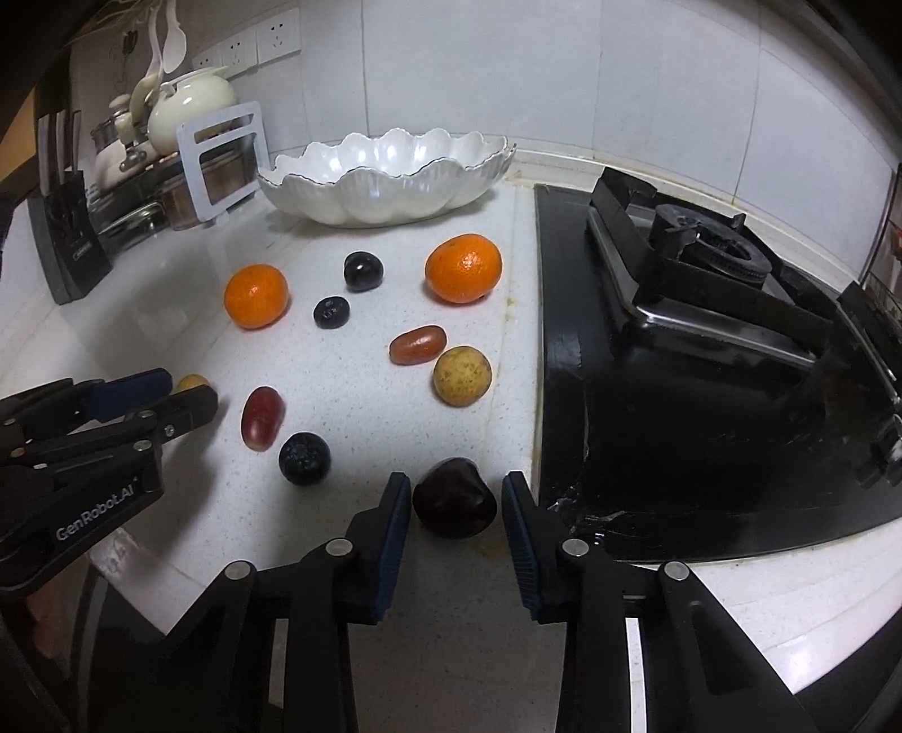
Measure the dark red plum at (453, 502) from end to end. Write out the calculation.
Real size ~ 2.7 cm
Edge pixels: (432, 467), (473, 536)
Apparent size = sqrt((473 - 432)**2 + (536 - 467)**2) = 80 px
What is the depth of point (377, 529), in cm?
8.6
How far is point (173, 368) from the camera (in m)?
0.178
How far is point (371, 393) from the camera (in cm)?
16.5
